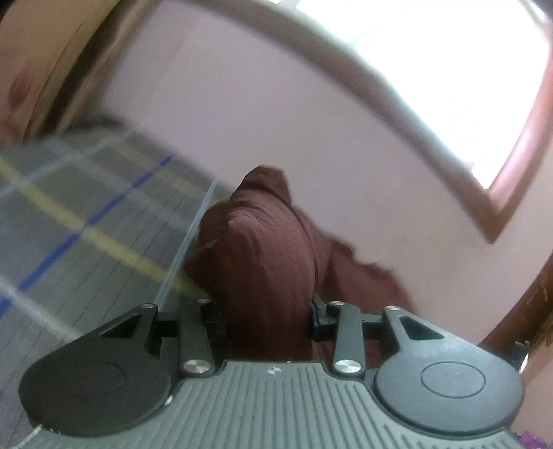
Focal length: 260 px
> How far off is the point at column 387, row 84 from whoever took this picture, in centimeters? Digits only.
43.9
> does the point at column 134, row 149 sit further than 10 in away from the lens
yep
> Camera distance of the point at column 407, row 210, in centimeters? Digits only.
53.1
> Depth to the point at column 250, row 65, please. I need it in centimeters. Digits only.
43.7
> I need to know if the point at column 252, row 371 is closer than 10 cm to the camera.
yep
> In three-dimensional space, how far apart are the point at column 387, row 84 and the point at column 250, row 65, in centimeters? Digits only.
28.6
